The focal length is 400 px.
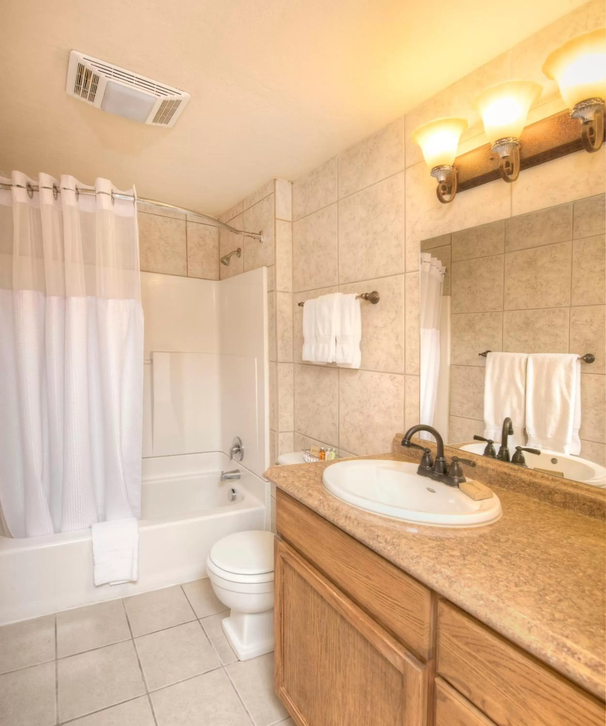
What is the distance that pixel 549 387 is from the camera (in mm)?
1172

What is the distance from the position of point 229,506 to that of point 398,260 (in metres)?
1.65

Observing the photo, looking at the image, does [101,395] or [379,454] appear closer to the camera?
[379,454]

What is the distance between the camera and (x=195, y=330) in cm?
300

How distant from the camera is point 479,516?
951mm

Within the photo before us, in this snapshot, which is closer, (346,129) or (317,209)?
(346,129)

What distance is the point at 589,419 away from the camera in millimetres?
1084

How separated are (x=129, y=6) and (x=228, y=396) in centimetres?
219

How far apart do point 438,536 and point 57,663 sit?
1708mm

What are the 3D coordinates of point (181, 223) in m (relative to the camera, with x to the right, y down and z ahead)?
(-0.88, -1.01, 2.94)

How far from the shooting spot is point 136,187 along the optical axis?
2.49 meters

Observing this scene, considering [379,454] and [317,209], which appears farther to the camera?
[317,209]

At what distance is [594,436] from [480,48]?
1225mm

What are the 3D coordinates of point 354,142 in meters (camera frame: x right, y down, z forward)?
(0.24, -1.03, 1.88)

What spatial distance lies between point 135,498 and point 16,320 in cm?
105

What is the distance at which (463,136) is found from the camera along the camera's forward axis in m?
1.40

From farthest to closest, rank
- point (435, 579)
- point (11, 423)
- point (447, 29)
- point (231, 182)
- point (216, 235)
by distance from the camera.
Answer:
point (216, 235) → point (231, 182) → point (11, 423) → point (447, 29) → point (435, 579)

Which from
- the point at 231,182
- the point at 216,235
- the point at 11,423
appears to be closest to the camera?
the point at 11,423

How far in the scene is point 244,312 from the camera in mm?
2672

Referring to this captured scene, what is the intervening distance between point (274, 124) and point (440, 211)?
839mm

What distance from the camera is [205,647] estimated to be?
1.75m

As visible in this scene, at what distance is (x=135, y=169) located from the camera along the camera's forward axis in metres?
2.21

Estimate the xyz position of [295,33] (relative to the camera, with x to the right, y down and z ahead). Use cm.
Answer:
(-2, -102, 125)
